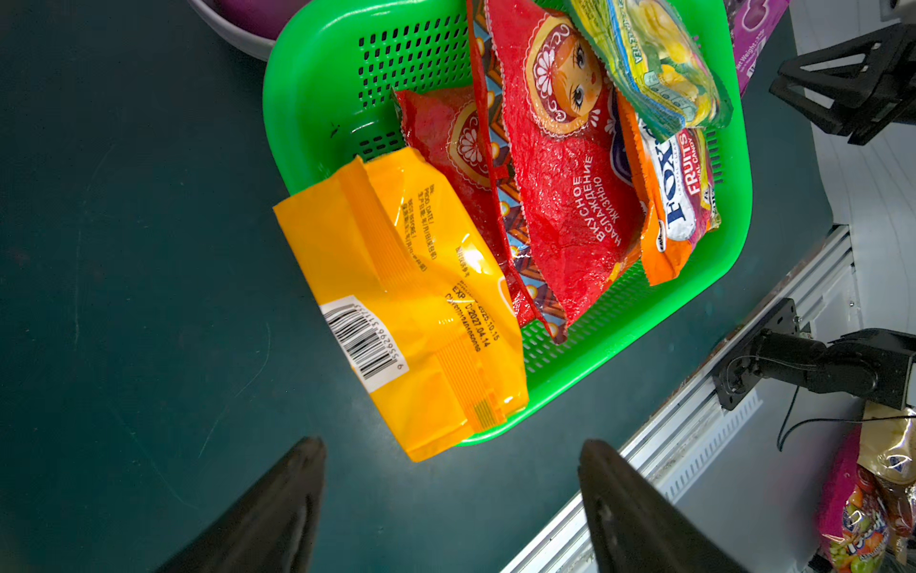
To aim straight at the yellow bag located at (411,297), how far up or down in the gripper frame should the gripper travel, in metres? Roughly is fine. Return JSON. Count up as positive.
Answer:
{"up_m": 0.02}
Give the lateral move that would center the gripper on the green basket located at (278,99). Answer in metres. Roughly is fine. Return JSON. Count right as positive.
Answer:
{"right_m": -0.09}
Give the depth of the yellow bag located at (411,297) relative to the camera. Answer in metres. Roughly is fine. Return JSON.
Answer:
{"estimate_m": 0.13}
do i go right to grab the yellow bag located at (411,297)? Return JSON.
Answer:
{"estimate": false}
